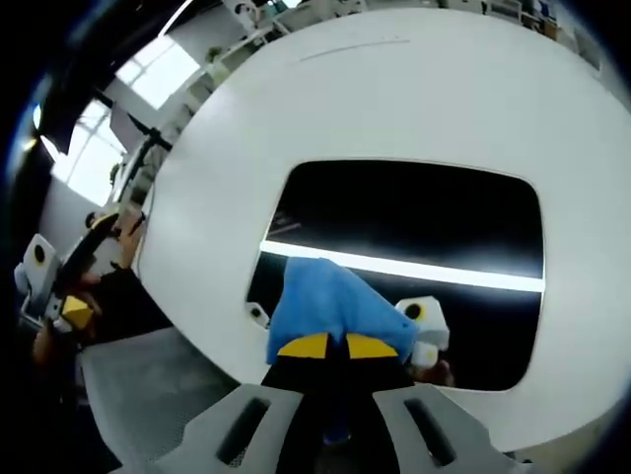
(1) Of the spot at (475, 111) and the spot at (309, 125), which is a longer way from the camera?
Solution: The spot at (309, 125)
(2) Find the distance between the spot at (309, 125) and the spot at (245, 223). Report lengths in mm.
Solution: 142 mm
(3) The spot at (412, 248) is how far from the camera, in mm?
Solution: 132 mm
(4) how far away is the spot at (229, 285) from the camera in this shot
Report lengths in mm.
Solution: 194 mm
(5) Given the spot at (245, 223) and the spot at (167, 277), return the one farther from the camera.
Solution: The spot at (167, 277)
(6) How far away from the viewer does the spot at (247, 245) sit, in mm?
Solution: 200 mm
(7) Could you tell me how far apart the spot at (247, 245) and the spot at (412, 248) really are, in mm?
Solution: 153 mm
